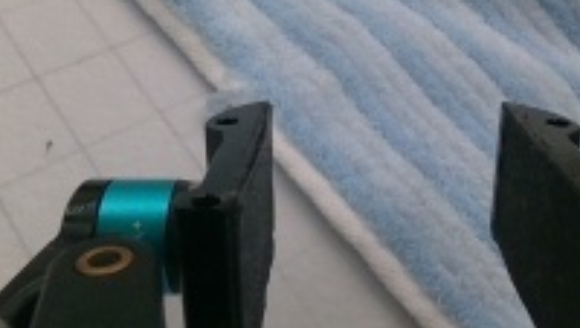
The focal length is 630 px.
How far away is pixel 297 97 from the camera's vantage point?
157 millimetres

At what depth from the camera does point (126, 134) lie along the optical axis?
14.5cm

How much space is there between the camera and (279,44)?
16.5cm

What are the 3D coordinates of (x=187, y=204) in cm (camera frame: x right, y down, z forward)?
(-1.2, 0.4, 7.2)

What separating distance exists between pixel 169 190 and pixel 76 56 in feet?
0.290

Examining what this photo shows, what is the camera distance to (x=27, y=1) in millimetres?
163

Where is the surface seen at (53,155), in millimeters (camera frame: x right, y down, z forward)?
(-51, -2, 140)

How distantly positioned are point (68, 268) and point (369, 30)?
12.4 cm

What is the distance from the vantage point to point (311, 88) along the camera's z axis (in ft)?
0.521

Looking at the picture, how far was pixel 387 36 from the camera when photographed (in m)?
0.172

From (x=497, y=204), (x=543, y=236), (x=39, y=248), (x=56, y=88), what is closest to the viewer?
(x=543, y=236)

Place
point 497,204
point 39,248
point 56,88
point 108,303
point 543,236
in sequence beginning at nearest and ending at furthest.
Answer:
point 108,303, point 543,236, point 497,204, point 39,248, point 56,88

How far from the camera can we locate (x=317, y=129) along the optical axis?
0.152m

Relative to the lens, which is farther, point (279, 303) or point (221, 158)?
point (279, 303)

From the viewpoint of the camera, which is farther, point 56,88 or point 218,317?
point 56,88

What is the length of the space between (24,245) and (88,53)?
0.052m

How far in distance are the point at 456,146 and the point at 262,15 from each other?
0.063 m

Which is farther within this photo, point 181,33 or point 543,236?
point 181,33

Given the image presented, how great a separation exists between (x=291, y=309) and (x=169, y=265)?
54 millimetres

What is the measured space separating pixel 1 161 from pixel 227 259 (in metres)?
0.085

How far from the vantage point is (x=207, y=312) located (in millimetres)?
75

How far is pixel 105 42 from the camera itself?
0.524 ft

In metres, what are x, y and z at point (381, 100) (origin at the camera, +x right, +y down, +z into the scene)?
(0.024, -0.016, 0.160)
